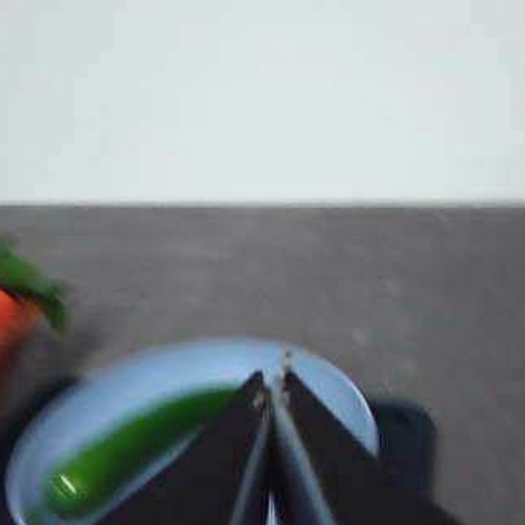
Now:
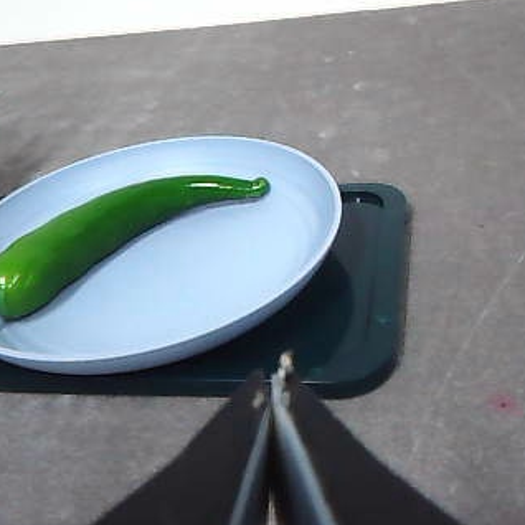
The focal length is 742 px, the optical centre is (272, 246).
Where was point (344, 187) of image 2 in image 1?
[374, 402]
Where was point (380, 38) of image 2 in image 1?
[414, 237]
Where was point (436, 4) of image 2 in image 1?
[467, 204]
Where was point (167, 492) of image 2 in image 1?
on the gripper
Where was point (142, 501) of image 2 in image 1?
on the gripper
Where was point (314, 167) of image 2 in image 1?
[349, 390]
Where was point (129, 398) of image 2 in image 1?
out of view
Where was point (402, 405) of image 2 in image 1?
out of view
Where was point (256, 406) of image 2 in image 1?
on the gripper
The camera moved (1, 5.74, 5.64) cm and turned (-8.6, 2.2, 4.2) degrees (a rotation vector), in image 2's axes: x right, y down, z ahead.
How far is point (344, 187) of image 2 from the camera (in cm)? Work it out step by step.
In image 1: (374, 402)
Lens distortion: small
Without the rotation = (374, 402) rotated by (8.6, -2.2, -4.2) degrees = (350, 281)
Parallax in y = 281 - 187 = 94 px
Pixels from centre = 281 - 246 = 35 px
Depth = (focal length · move down - pixels from centre · move ahead) / parallax = (742 · 5.74 - 35 · 5.64) / 94 = (4259.08 - 197.4) / 94 = 4061.68 / 94 = 43.2 cm
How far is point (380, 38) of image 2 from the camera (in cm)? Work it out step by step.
In image 1: (414, 237)
Lens distortion: small
Without the rotation = (414, 237) rotated by (8.6, -2.2, -4.2) degrees = (381, 116)
Parallax in y = 116 - 38 = 78 px
Pixels from centre = 116 - 246 = -130 px
Depth = (focal length · move down - pixels from centre · move ahead) / parallax = (742 · 5.74 - (-130) · 5.64) / 78 = (4259.08 - (-733.2)) / 78 = 4992.28 / 78 = 64.0 cm
